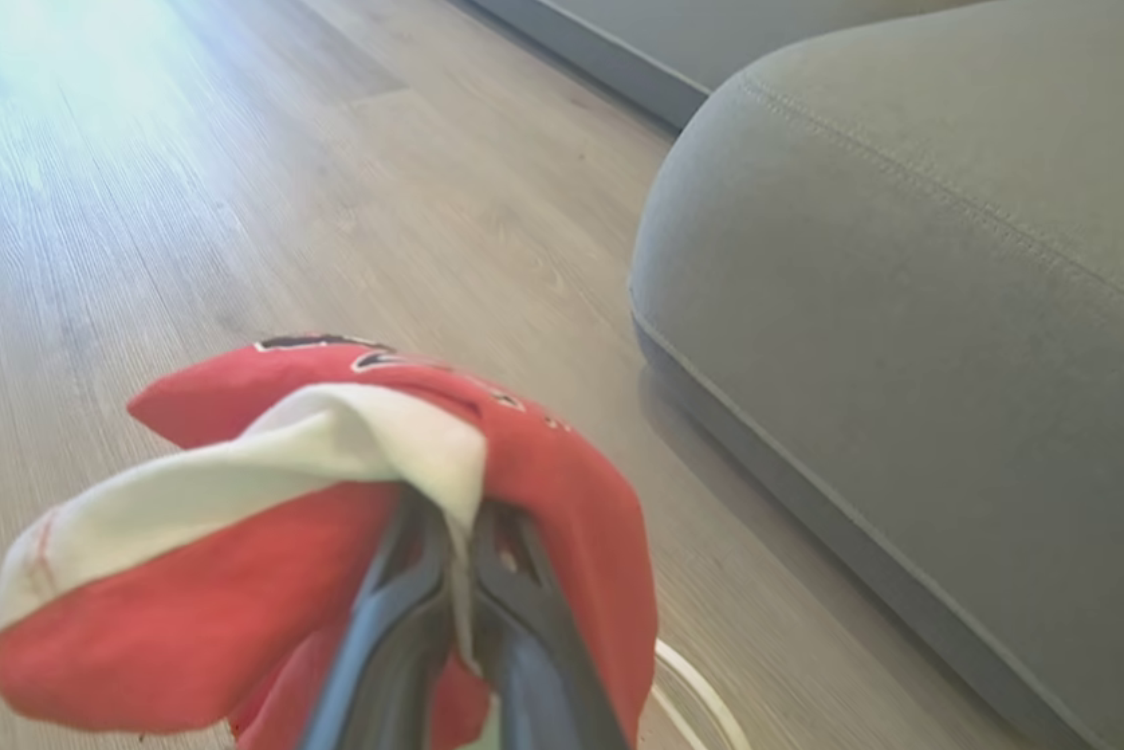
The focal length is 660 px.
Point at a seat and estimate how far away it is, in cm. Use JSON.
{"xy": [969, 279], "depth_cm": 37.4}
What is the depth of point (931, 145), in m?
0.40
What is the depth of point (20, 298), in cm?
79.0
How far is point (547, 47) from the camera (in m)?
1.24
